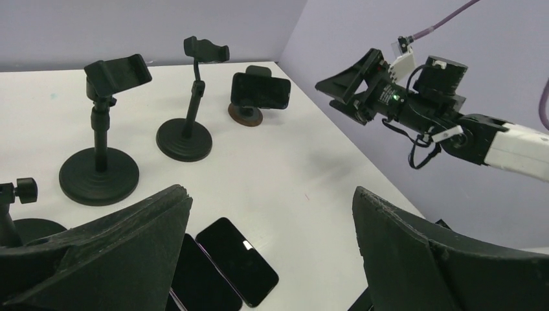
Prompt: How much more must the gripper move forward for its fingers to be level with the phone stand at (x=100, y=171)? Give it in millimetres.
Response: 181 millimeters in the pointing direction.

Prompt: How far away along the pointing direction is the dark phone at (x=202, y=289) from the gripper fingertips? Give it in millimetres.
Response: 26 millimeters in the pointing direction.

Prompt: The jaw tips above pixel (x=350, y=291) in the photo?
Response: Yep.

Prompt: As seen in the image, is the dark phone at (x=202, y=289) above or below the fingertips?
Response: The dark phone at (x=202, y=289) appears below the fingertips in the image.

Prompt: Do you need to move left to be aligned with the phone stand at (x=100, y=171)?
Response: yep

